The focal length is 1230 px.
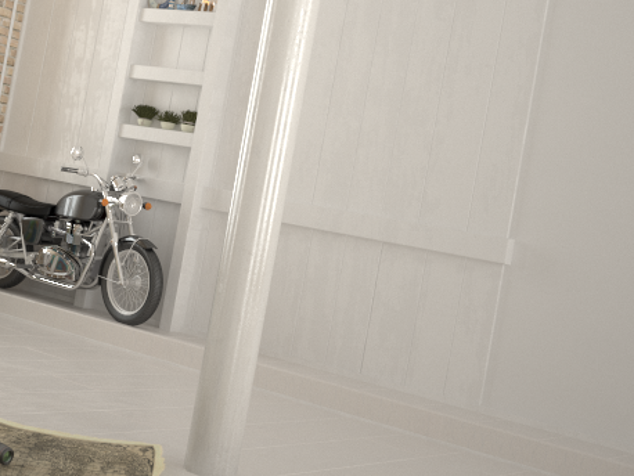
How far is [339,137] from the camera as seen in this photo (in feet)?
30.1

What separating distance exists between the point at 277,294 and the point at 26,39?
341cm

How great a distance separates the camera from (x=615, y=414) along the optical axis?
323 inches

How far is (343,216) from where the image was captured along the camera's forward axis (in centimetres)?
903

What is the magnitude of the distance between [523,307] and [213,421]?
3.43 metres

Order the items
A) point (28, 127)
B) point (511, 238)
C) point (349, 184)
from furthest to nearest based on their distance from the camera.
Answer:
point (28, 127), point (349, 184), point (511, 238)

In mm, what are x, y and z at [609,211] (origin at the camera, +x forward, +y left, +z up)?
(8286, -1779, 186)

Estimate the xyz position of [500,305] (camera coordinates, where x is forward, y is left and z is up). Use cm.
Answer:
(856, -116, -42)

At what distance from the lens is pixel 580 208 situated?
27.5 feet

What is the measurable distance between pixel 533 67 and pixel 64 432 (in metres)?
4.29

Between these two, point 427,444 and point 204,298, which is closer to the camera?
point 427,444

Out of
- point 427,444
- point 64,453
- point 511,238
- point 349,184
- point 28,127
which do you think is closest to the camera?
point 64,453

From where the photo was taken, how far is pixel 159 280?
30.1 feet

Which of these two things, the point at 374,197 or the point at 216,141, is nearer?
the point at 374,197

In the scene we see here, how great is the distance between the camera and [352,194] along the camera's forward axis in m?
9.09

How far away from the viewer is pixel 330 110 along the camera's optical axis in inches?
363

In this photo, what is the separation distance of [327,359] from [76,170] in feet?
7.66

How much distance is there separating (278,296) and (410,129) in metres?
1.56

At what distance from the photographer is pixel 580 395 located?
8296 millimetres

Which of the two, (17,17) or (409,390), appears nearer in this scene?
(409,390)

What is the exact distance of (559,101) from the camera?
848cm

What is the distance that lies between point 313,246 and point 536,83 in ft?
6.30

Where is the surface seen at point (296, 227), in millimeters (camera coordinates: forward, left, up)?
(9271, 152, 77)
